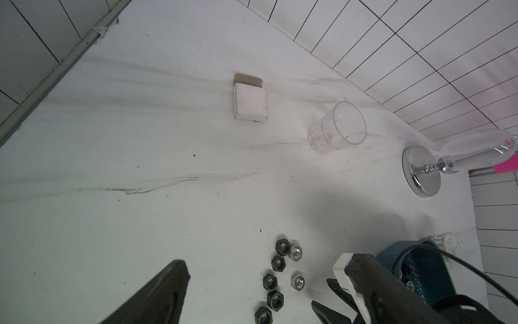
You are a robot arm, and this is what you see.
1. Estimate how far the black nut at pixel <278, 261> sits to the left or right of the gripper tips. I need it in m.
right: 0.021 m
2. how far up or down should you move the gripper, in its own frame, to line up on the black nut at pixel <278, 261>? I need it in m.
down: 0.195 m
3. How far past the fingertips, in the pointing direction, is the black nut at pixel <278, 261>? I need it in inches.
5.7 in
